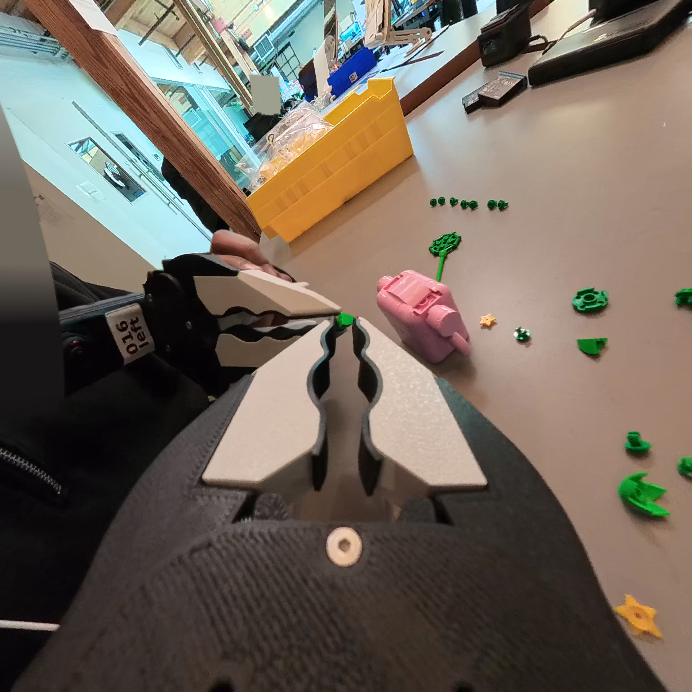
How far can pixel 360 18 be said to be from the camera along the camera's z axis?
469.2 cm

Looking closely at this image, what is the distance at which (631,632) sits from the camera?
0.094m

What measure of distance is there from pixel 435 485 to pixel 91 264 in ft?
14.779

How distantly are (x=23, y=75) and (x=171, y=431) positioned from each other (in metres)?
5.471

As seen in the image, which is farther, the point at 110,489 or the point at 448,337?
the point at 110,489

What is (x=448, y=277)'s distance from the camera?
24.8cm

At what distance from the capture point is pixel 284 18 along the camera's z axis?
196.23 inches

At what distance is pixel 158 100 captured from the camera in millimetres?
1433

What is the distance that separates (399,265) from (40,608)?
351 millimetres

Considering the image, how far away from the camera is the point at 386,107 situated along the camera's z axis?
1.386 ft

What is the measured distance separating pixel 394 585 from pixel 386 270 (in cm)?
29.1

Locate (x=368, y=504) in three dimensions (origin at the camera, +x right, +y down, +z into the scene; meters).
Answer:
(0.013, 0.091, 0.168)

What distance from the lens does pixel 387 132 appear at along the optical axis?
44.4 cm

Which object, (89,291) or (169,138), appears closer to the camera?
(89,291)

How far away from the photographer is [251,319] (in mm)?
218

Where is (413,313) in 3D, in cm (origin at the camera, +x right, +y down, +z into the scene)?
(4.0, -2.0, 17.3)

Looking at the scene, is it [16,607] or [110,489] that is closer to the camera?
[16,607]

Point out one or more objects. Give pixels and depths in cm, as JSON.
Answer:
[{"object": "counter", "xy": [561, 157], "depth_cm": 26.2}]
